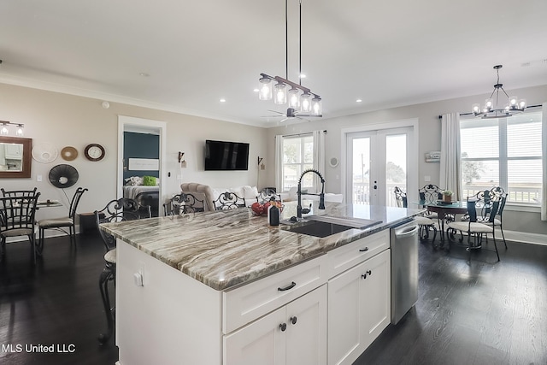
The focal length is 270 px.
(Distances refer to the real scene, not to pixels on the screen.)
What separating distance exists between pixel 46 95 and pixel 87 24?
2827 millimetres

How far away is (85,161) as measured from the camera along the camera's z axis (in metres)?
5.29

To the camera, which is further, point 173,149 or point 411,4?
point 173,149

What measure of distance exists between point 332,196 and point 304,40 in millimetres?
3802

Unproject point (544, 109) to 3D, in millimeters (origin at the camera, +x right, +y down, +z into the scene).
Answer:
(4493, -1203, 4453)

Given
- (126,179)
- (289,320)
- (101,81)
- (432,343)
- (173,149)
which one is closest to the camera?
(289,320)

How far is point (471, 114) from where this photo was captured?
16.8 feet

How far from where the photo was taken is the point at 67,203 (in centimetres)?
512

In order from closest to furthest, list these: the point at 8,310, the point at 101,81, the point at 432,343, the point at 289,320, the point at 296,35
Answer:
the point at 289,320 < the point at 432,343 < the point at 8,310 < the point at 296,35 < the point at 101,81

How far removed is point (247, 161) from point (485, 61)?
5772mm

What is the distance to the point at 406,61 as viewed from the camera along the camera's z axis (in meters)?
3.84

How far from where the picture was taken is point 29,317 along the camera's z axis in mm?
2291

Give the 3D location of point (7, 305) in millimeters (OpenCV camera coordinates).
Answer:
(-2440, 1128, 2465)

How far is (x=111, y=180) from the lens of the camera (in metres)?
5.59

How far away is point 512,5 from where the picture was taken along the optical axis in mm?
2551

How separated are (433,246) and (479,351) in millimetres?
2948

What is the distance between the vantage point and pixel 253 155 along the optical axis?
8.41m

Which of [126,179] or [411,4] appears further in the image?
[126,179]

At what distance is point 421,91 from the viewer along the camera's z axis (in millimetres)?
5246

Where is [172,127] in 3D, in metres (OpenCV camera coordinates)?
(-2.47, -1.33, 6.55)

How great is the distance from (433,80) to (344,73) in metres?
1.63

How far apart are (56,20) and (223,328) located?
3.59 meters

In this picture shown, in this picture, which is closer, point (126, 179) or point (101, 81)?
point (101, 81)
